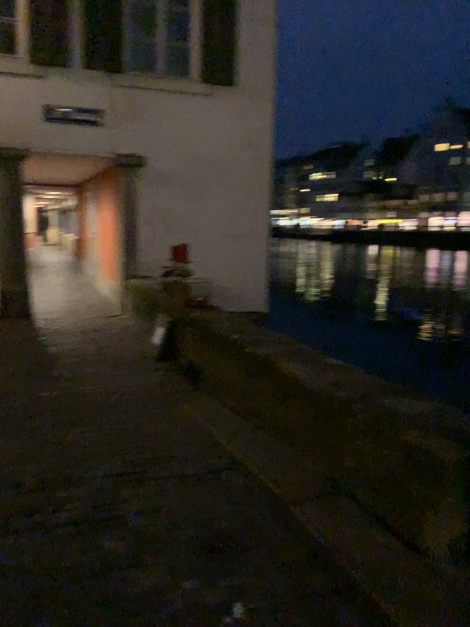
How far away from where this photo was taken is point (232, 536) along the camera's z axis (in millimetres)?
2336

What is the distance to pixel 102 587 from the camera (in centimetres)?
193

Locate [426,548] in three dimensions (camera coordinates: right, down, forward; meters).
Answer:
(0.78, 0.98, 2.10)

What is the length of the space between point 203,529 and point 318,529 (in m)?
0.53

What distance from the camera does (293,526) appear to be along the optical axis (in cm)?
241

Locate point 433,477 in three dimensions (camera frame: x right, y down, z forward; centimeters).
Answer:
(81, 69, 210)

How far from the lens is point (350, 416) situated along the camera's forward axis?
103 inches

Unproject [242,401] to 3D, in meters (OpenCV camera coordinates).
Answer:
(0.06, 0.72, 3.90)

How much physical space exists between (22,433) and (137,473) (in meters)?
0.93

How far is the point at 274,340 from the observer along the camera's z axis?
382 centimetres

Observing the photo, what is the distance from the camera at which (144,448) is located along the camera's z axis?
3.24 metres

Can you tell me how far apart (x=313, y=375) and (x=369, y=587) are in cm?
129

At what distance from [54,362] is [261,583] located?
351cm

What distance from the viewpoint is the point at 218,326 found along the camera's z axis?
4492mm

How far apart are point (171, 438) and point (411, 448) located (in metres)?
1.70

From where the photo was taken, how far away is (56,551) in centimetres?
213

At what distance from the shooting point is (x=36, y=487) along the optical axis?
2662 millimetres
